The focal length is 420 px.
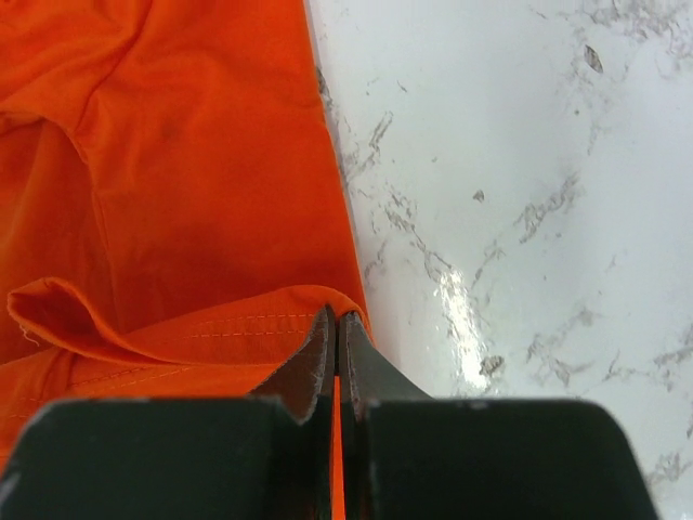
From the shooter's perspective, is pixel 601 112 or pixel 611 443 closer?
pixel 611 443

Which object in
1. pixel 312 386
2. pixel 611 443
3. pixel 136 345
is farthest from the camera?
pixel 136 345

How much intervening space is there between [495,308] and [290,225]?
0.349 feet

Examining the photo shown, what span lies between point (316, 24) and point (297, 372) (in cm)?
17.8

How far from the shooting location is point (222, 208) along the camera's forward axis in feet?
0.67

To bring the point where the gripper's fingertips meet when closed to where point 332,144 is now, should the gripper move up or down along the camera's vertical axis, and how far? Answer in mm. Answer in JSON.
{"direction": "up", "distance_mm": 76}

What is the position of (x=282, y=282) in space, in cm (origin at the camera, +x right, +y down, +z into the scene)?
(-3.0, 1.0, 20.3)

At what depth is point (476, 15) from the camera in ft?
0.65

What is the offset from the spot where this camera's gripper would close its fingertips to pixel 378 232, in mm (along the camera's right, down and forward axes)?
(18, -35, 58)

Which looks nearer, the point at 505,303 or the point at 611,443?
the point at 611,443

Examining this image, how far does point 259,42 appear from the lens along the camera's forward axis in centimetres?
20.0

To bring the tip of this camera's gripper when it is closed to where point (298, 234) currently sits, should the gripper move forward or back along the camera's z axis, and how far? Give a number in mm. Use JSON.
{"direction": "forward", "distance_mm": 54}

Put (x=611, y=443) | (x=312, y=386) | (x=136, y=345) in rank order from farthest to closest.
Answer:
(x=136, y=345)
(x=312, y=386)
(x=611, y=443)

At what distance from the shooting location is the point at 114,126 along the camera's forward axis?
0.20 metres

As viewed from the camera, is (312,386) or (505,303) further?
(505,303)

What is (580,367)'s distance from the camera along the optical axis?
20.2 centimetres

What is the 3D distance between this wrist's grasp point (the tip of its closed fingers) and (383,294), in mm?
63

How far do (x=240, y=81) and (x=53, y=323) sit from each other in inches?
5.37

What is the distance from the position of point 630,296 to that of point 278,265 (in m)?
0.17

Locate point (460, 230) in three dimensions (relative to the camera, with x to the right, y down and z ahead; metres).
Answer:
(0.056, -0.015, 0.203)

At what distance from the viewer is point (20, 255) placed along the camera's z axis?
0.654 feet

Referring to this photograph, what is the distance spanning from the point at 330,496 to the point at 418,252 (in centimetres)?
14.9

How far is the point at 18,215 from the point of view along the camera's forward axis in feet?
0.65

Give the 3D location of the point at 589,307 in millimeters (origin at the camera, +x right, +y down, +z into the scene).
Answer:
(117, 22, 200)

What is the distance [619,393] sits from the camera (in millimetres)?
202

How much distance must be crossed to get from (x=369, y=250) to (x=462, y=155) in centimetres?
6.3

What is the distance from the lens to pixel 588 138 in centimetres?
19.6
